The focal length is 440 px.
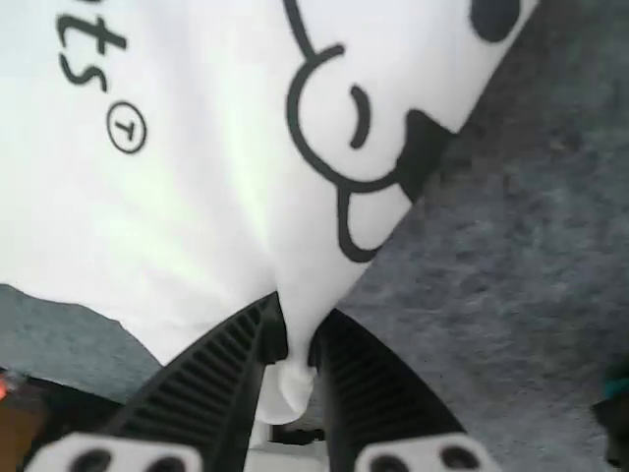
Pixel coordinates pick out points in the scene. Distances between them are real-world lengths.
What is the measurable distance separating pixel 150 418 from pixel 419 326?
0.458 ft

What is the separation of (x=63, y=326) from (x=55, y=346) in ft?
0.065

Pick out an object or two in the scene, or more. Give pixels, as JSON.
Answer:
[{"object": "white cloth", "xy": [227, 147]}]

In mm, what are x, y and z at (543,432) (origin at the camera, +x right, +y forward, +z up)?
(128, 258, -114)

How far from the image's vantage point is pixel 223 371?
0.097 m

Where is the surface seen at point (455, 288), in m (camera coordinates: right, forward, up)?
(0.054, 0.181, -0.021)

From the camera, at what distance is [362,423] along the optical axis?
0.083m

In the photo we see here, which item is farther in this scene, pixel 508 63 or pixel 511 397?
pixel 511 397

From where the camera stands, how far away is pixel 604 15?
0.113 meters

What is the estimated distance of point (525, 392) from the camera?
0.758ft

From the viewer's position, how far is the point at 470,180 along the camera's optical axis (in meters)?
0.147

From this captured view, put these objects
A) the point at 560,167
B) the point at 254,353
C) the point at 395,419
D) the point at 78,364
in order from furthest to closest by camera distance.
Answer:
the point at 78,364 → the point at 560,167 → the point at 254,353 → the point at 395,419

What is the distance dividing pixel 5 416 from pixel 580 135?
11.58 inches

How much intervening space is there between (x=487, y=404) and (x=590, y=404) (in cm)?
5.3

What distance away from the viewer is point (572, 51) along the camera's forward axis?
0.119 m

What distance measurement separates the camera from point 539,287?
179 millimetres

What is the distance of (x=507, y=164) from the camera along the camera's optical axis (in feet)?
0.468

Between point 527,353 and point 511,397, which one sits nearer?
point 527,353
